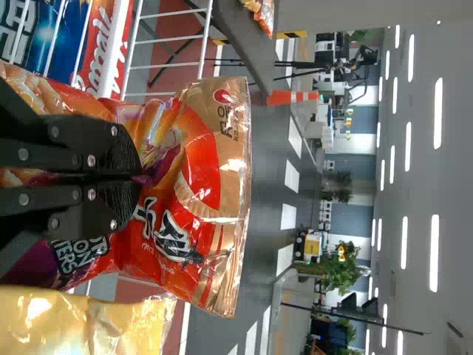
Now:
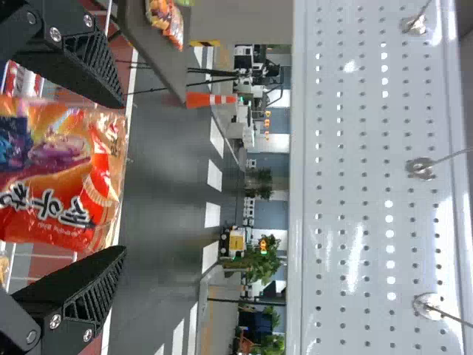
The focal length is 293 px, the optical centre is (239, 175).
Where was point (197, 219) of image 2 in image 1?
[273, 220]
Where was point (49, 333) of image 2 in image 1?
on the gripper
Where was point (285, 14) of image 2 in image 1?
out of view
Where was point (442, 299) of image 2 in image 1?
out of view
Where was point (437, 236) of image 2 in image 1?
out of view
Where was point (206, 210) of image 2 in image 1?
[282, 211]
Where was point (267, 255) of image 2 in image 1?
[346, 263]
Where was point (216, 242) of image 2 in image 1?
[291, 245]
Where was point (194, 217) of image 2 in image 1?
[270, 218]
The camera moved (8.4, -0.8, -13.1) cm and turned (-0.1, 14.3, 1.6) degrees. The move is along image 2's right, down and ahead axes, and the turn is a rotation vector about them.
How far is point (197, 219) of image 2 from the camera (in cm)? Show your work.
Match in image 1: (273, 220)
Lens distortion: small
Without the rotation = (273, 220) rotated by (0.1, -14.3, -1.6) degrees = (201, 220)
Parallax in x = 201 - 197 = 4 px, too small to triangulate
Depth by eye ~ 501.0 cm
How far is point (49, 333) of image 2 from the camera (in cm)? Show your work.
Match in image 1: it moves with the camera, so can't triangulate
Depth by eye ~ 9.1 cm
